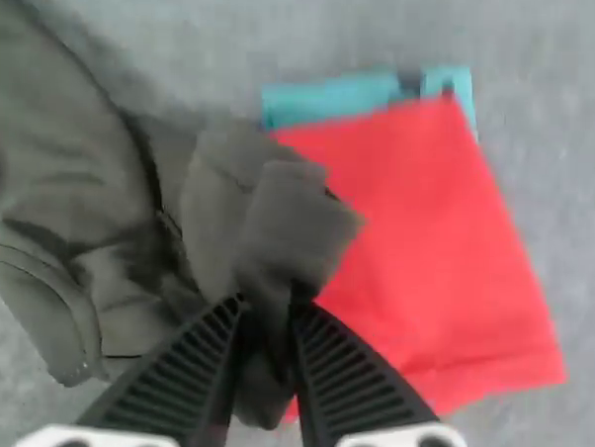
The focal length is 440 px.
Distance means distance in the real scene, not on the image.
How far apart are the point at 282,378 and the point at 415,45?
0.903 feet

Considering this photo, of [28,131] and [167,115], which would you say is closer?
[28,131]

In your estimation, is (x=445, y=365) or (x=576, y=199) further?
(x=576, y=199)

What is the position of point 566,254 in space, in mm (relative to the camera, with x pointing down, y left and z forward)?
(24, -211, 348)

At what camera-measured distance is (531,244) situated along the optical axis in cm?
34.1

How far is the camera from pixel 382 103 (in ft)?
0.961

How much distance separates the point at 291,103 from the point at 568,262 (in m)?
0.252

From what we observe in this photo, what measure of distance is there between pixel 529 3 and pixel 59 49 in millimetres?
331

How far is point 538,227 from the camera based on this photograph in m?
0.342

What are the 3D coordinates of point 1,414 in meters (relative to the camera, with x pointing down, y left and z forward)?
(0.113, 0.175, 0.264)

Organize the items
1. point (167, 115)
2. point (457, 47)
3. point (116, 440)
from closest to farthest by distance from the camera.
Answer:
1. point (116, 440)
2. point (167, 115)
3. point (457, 47)

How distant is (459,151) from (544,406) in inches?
8.97

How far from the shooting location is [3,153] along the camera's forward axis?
22.6 cm

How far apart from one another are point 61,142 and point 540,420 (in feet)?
1.243

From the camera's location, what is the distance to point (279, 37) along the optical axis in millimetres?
301

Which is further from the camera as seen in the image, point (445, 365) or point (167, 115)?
point (167, 115)

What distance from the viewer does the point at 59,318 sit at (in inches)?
8.32

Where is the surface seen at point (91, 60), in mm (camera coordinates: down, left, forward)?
(-99, 126, 276)

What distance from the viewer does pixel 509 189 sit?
33.7cm

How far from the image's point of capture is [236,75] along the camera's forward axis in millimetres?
294

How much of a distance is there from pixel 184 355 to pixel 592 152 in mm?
373

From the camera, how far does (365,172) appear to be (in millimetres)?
236

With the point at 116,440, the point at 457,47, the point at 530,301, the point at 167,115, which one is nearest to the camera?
the point at 116,440
